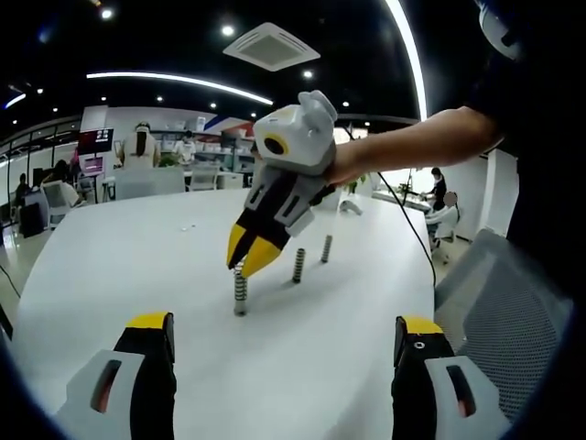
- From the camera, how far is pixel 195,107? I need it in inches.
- 158.5 inches
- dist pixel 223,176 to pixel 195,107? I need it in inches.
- 114.3 inches
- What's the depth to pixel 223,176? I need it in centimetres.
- 305.9 centimetres
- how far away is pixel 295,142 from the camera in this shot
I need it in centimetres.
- 16.3 centimetres
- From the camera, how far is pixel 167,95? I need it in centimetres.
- 331.7 centimetres
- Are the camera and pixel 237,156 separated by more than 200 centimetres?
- yes
